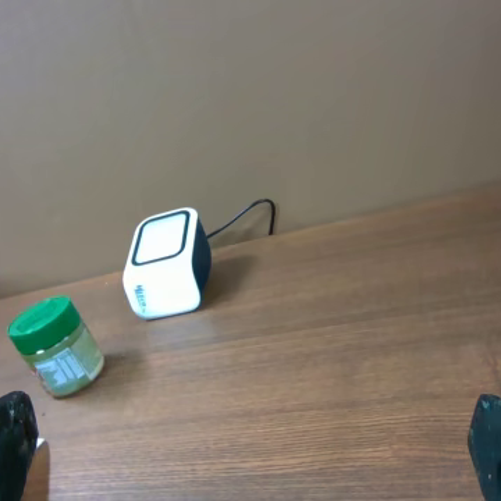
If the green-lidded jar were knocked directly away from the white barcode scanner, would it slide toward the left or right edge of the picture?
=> Left
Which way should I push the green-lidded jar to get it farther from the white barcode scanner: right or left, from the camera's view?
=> Left
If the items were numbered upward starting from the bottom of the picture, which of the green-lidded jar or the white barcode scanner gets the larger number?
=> The white barcode scanner
